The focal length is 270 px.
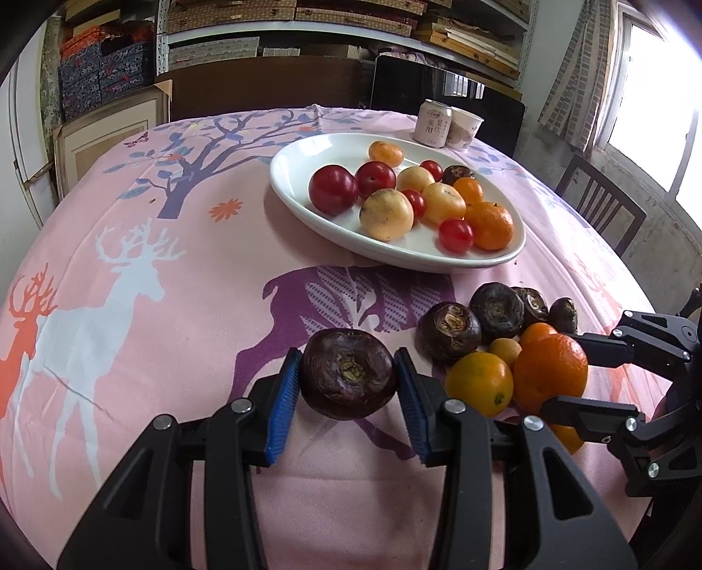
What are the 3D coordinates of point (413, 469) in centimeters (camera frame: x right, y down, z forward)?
(3.3, 8.8, 10.8)

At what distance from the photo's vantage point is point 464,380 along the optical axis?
11.7 centimetres

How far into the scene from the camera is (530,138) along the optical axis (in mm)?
1187

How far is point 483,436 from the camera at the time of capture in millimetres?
61

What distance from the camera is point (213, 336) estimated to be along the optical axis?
0.466 ft

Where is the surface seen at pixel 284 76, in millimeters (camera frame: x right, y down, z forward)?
(-259, -879, 842)

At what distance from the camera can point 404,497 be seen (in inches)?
3.81

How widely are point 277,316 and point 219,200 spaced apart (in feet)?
0.49

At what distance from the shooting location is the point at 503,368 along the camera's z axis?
0.11 metres

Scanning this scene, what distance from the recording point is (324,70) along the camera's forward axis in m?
0.87

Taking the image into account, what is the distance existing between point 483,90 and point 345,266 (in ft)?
4.80

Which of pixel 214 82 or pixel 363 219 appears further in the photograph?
pixel 214 82

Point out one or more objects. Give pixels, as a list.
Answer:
- water chestnut (348, 373)

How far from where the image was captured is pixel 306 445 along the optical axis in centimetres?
11.2

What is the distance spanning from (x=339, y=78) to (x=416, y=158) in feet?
3.10

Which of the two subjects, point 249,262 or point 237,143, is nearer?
point 249,262

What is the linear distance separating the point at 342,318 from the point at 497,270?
15.5 cm

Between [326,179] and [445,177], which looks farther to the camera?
[445,177]
